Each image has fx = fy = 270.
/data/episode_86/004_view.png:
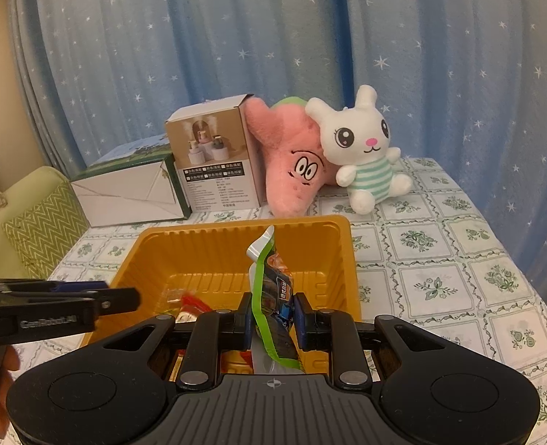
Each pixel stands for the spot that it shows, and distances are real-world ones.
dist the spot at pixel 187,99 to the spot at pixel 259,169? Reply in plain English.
About 17.6 inches.
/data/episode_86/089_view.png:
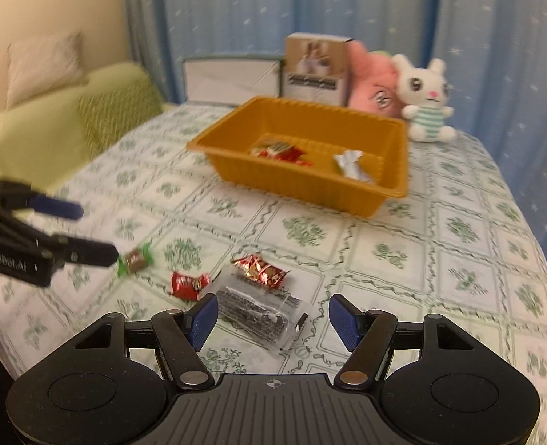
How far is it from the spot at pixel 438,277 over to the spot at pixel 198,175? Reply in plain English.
It comes to 13.5 inches.
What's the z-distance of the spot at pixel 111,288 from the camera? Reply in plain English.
Approximately 9.4 inches.
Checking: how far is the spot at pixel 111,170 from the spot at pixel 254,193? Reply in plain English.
Somewhere around 10.9 inches.
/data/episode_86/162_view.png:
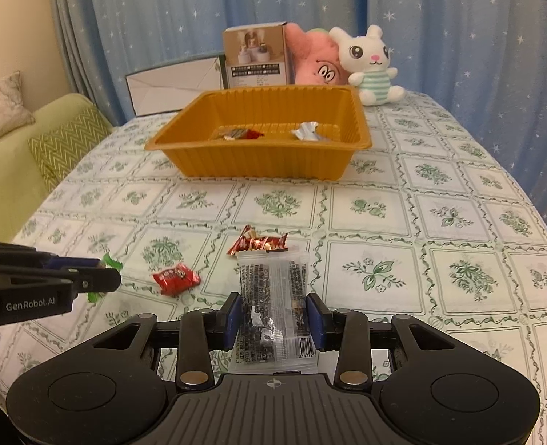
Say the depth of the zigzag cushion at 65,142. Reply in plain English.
36.6 inches.
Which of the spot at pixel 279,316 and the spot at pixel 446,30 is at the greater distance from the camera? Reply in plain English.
The spot at pixel 446,30, I'd say.
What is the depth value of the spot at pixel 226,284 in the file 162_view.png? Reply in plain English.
The camera is 8.8 inches from the spot at pixel 226,284 in the file 162_view.png.
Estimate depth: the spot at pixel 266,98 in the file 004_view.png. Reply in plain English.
25.4 inches.
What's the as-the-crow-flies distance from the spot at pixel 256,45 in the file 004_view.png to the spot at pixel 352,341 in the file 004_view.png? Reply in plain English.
~26.8 inches
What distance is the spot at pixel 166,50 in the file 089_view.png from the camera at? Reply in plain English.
Estimated at 45.6 inches.
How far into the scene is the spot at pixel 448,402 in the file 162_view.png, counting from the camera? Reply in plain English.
Depth: 1.6 inches.
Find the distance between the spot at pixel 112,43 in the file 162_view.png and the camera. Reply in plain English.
The depth is 36.7 inches.
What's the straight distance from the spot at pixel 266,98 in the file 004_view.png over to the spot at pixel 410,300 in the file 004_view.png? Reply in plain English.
Roughly 22.7 inches in a straight line.
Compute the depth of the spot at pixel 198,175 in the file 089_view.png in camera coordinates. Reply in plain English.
I'd estimate 15.3 inches.
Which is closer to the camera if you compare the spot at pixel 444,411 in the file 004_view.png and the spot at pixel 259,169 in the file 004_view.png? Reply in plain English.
The spot at pixel 444,411 in the file 004_view.png.
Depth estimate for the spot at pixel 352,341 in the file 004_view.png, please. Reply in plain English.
It's 2.9 inches away.
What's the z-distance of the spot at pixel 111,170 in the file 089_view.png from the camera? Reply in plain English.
16.4 inches.
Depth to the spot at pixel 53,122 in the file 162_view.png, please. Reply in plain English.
It's about 36.4 inches away.
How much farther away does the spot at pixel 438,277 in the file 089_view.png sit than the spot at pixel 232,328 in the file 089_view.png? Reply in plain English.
1.3 inches, approximately.
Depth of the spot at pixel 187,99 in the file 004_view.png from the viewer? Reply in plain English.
About 28.5 inches.
